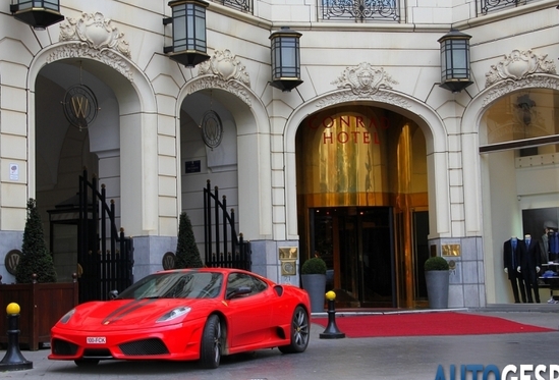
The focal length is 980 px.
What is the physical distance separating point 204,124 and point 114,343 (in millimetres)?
11322

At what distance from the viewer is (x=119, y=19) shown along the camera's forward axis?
59.8 ft

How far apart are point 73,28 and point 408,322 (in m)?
8.32

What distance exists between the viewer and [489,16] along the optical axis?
22229 mm

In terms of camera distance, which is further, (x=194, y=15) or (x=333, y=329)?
(x=194, y=15)

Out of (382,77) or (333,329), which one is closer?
(333,329)

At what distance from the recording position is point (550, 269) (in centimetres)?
2233

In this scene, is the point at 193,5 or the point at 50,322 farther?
the point at 193,5

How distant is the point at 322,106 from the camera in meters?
22.4

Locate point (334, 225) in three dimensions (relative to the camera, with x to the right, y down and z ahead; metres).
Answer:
(1.41, 0.91, 25.04)

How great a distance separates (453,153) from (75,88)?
29.8 ft

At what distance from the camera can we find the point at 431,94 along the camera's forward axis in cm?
2274

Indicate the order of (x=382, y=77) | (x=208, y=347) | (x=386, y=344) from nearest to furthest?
(x=208, y=347)
(x=386, y=344)
(x=382, y=77)

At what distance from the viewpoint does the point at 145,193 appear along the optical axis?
18.6 meters

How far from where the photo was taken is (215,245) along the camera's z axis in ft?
71.9

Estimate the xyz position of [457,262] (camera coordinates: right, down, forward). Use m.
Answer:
(4.09, 1.66, 22.49)

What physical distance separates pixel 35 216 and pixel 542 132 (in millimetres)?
12199

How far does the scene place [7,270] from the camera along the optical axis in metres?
15.2

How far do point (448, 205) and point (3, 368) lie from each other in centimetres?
1327

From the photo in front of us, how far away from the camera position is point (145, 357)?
428 inches

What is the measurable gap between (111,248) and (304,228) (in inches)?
281

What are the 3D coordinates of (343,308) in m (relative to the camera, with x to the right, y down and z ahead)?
(1.58, 2.91, 24.19)

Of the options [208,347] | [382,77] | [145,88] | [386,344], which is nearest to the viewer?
[208,347]
